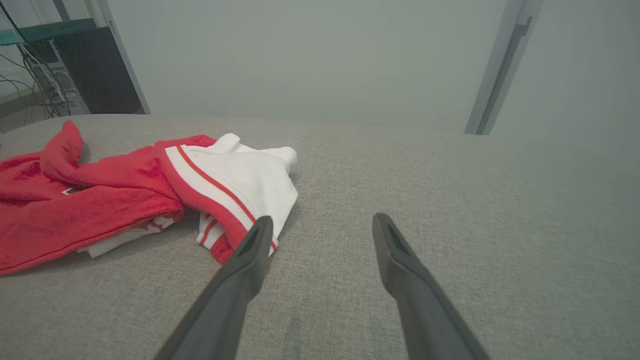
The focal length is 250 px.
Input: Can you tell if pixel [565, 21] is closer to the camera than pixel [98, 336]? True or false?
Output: False.
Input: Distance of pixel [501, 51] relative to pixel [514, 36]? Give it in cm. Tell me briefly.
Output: Estimated: 3.3 cm.
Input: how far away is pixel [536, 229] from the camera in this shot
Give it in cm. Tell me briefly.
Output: About 20.5 cm.
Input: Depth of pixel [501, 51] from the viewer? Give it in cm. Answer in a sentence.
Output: The camera is 56.0 cm from pixel [501, 51].
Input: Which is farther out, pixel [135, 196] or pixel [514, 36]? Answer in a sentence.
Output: That would be pixel [514, 36].
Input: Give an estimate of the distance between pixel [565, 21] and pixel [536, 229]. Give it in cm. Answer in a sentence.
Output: It comes to 55.8 cm.
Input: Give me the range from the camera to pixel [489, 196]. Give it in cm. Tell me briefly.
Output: Roughly 24.1 cm.
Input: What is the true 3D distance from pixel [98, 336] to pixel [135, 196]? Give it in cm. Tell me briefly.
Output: About 9.1 cm, straight-line.
